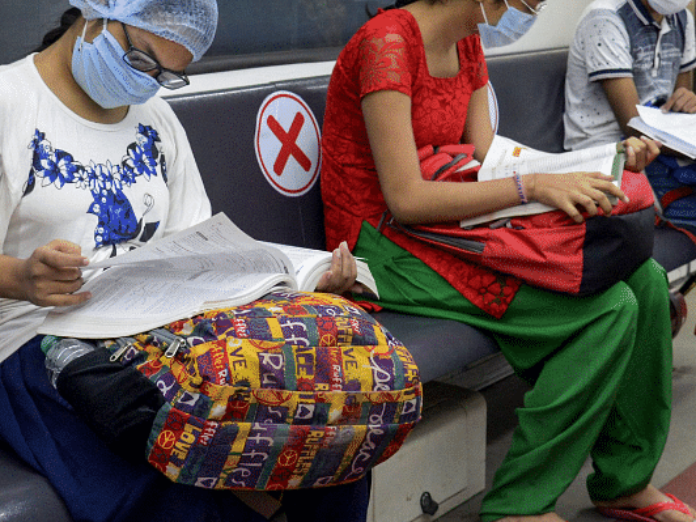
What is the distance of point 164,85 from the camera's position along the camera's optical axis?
7.27 feet

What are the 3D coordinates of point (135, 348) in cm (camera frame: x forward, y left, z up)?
(197, 31, -13)

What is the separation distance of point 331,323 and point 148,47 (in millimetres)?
548

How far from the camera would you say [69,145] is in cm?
221

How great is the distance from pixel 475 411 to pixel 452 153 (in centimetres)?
56

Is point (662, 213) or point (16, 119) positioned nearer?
point (16, 119)

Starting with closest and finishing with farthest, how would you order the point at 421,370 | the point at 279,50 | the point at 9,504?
1. the point at 9,504
2. the point at 421,370
3. the point at 279,50

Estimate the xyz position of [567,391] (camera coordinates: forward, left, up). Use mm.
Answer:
(2760, -447, -267)

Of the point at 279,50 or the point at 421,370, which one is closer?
the point at 421,370

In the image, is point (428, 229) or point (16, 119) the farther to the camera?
point (428, 229)

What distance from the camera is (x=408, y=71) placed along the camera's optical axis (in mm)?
2773

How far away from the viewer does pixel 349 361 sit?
2.01m

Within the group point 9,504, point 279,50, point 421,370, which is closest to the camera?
point 9,504

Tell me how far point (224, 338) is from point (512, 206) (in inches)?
38.7

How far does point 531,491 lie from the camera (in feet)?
9.24

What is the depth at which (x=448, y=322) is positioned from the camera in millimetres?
2792

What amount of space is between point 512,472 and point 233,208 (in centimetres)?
80

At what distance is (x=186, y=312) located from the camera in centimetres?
202

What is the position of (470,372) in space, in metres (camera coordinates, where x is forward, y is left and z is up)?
(3.86, -0.35, -0.32)

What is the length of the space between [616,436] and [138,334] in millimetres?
1309

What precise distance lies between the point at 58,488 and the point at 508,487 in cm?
120

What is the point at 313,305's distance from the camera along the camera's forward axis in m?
2.10

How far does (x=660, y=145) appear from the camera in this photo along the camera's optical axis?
3571 millimetres
